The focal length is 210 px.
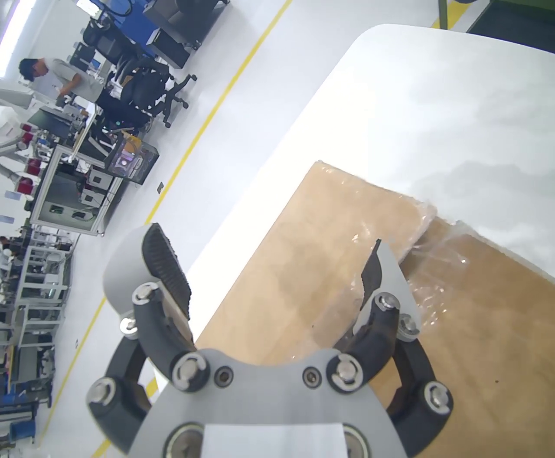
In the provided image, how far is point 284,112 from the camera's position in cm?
138.2

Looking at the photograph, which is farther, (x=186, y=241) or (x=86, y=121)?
(x=86, y=121)

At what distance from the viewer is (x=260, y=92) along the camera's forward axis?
1.591 meters

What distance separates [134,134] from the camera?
9.551 ft

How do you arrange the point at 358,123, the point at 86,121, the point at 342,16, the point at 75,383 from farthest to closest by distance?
the point at 75,383, the point at 86,121, the point at 342,16, the point at 358,123

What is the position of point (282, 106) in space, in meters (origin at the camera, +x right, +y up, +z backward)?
(0.081, 0.858, -1.406)

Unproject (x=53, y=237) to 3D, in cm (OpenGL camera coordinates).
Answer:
(-488.5, -14.5, -434.2)

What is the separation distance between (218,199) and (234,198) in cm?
17.9

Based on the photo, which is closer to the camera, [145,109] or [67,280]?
[145,109]

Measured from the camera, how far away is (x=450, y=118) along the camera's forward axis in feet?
0.925

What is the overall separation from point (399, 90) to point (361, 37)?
0.581 feet

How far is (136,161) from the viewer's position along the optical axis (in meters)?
2.442

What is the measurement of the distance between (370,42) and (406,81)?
0.138 m

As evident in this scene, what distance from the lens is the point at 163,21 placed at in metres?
2.275

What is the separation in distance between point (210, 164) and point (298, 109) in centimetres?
86.0

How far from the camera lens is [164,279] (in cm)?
9.0

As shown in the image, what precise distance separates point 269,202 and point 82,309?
13.040 feet

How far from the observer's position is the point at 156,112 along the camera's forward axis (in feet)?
7.802

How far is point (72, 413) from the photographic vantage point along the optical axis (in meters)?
2.442

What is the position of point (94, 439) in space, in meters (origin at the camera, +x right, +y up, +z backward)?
(-1.890, -2.227, -1.926)

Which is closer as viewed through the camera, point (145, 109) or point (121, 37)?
point (121, 37)

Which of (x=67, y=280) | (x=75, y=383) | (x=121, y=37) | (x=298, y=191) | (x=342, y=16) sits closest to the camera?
(x=298, y=191)

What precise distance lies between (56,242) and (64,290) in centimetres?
126.5
